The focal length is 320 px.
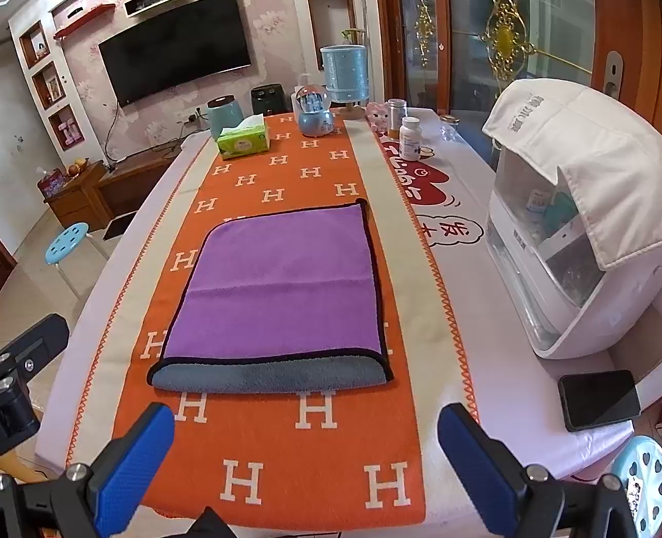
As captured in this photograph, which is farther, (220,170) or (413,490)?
(220,170)

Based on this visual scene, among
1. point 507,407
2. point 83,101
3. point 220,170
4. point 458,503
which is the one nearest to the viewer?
point 458,503

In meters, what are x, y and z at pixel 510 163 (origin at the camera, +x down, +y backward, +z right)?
(-0.153, -0.370, 0.249)

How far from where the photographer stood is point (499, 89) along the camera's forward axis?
616 millimetres

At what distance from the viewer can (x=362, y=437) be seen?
0.958 ft

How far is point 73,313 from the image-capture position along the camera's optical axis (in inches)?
58.31

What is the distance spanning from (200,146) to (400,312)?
2.872 feet

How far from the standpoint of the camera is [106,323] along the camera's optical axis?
16.82 inches

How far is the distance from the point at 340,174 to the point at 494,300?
1.394 feet

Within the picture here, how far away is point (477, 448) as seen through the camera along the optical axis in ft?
0.252

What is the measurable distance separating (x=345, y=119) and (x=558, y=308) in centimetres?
88.4

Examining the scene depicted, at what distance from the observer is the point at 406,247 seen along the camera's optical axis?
0.493m

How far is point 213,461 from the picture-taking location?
10.84 inches

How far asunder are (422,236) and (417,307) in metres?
0.152

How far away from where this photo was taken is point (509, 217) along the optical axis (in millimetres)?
359

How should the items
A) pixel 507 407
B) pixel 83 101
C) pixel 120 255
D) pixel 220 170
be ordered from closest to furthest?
pixel 507 407, pixel 120 255, pixel 220 170, pixel 83 101

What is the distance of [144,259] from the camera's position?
1.751ft

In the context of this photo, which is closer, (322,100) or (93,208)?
(322,100)

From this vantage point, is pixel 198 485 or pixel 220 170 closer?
pixel 198 485

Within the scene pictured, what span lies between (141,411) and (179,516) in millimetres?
146

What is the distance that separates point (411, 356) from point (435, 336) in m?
0.044

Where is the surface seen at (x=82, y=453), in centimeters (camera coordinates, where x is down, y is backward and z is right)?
(23.5, -26.5, -33.2)

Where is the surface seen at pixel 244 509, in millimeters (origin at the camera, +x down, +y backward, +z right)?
(238, -237, -84)
